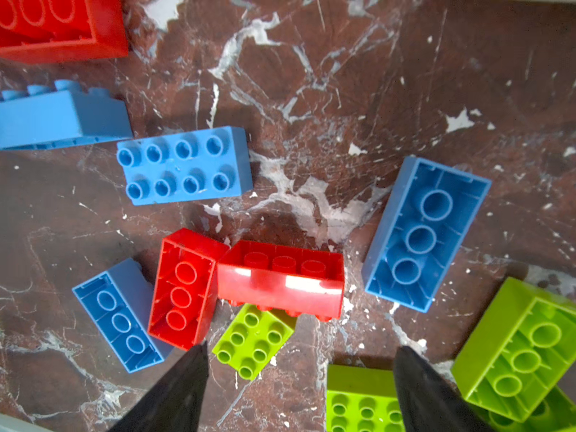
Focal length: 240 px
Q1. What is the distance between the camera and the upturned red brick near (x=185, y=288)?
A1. 14 cm

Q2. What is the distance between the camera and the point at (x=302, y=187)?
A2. 14 cm

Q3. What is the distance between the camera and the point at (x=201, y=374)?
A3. 9 cm

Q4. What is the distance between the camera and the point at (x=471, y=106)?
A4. 11 cm

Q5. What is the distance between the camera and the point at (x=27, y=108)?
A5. 12 cm

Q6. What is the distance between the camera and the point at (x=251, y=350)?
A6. 15 cm

